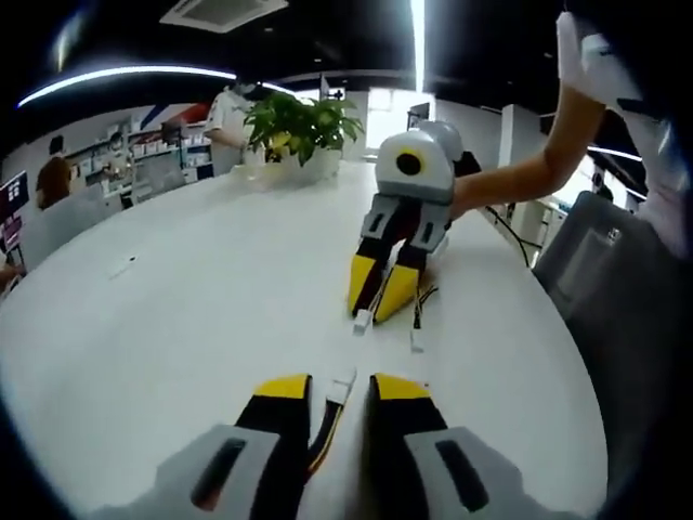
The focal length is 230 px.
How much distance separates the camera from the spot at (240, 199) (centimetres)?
approximately 53.7cm

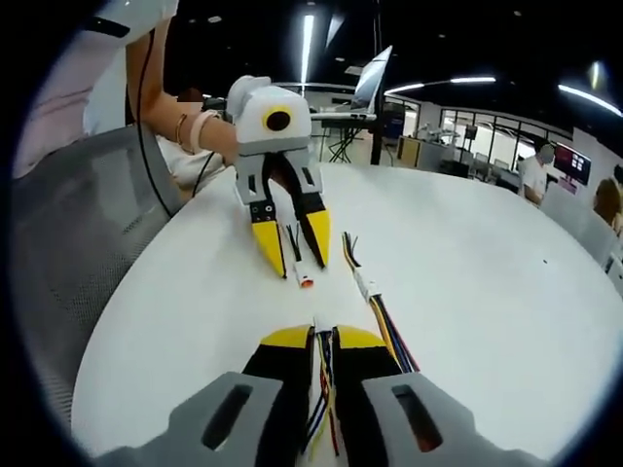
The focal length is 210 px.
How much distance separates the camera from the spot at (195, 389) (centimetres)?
approximately 7.8cm

